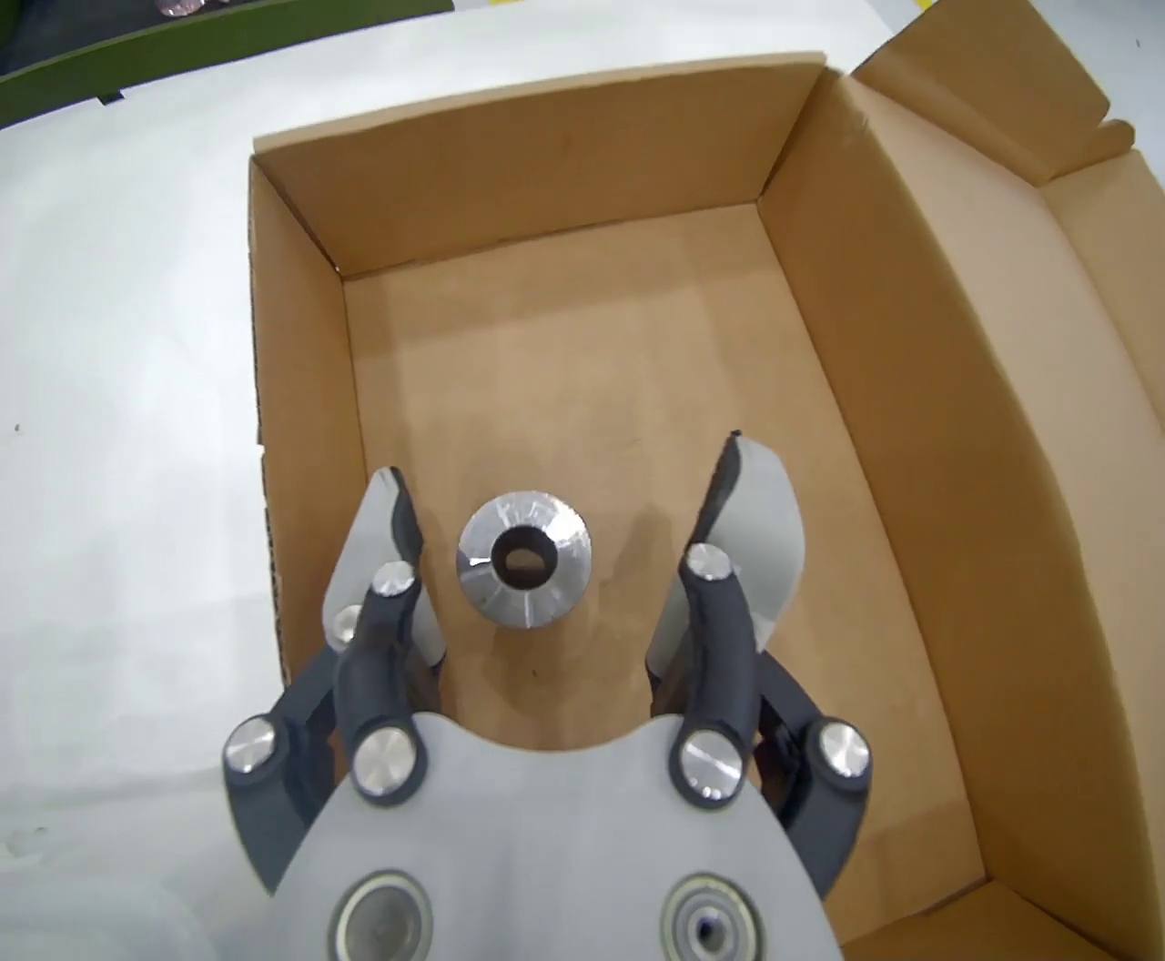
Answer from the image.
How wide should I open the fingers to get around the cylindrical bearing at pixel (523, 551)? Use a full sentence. The real width of the cylindrical bearing at pixel (523, 551) is roughly 37 mm.
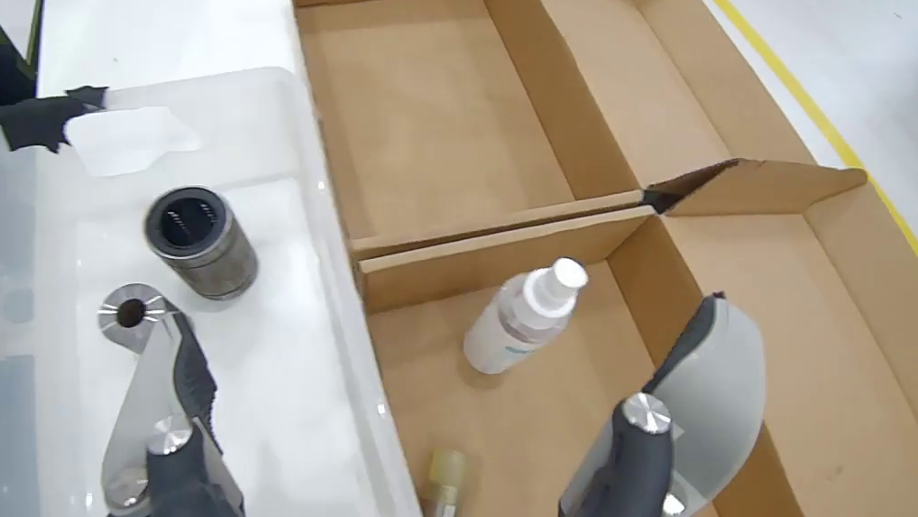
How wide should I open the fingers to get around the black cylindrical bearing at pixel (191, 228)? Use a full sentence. The real width of the black cylindrical bearing at pixel (191, 228) is roughly 47 mm.
